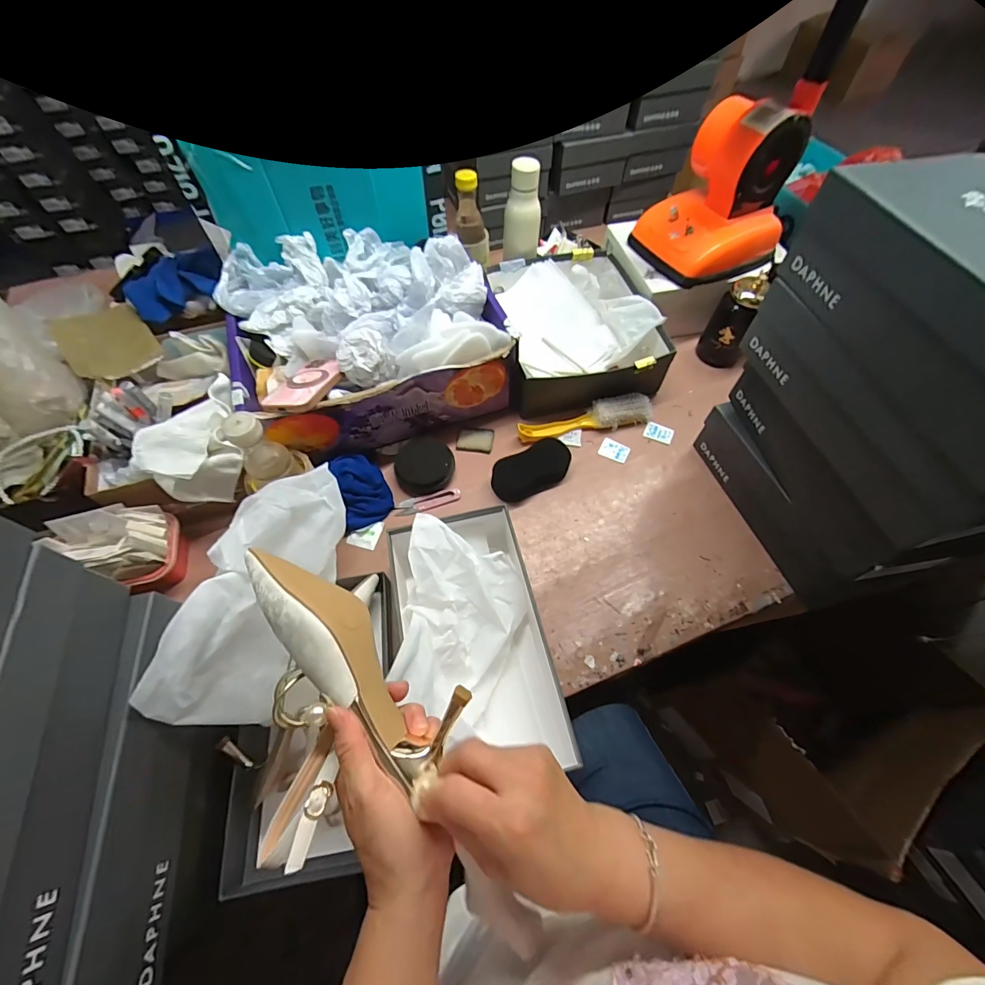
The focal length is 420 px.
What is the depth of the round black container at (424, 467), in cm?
66.5
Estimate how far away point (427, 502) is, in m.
0.640
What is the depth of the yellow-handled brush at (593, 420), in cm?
70.0
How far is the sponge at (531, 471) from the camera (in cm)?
65.2
